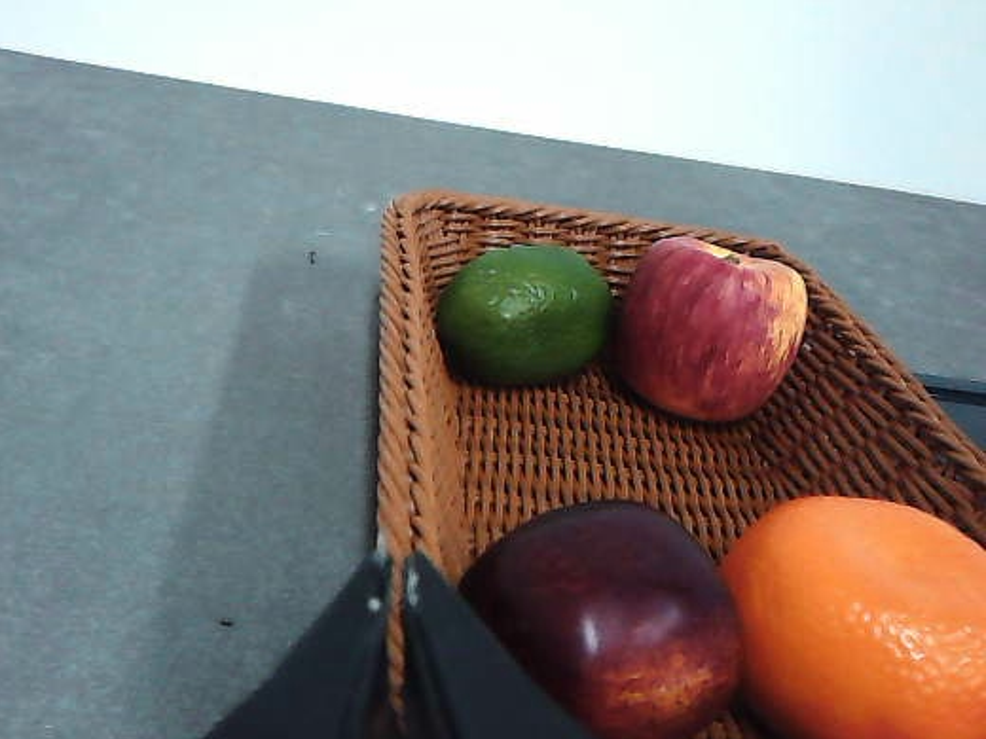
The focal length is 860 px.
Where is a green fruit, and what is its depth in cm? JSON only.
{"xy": [526, 311], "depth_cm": 33.3}
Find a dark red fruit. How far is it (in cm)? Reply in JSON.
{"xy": [607, 616], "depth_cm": 19.1}
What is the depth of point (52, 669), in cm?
23.3
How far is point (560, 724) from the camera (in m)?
0.082
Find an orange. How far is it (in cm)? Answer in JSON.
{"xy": [863, 624], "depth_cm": 20.6}
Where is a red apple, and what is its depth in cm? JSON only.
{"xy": [712, 328], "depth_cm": 32.7}
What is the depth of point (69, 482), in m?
0.294
